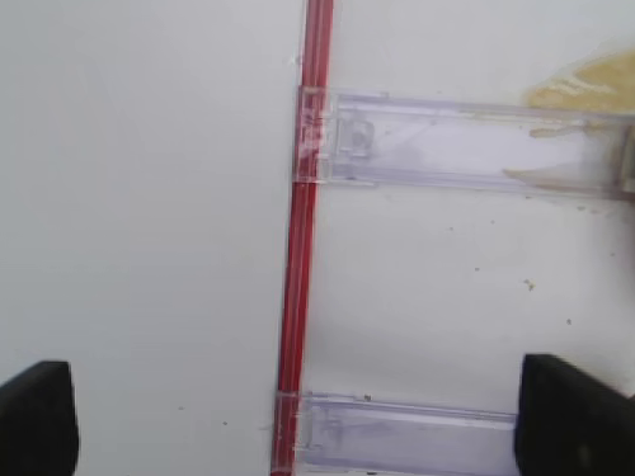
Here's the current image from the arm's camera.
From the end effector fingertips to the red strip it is 162 mm.
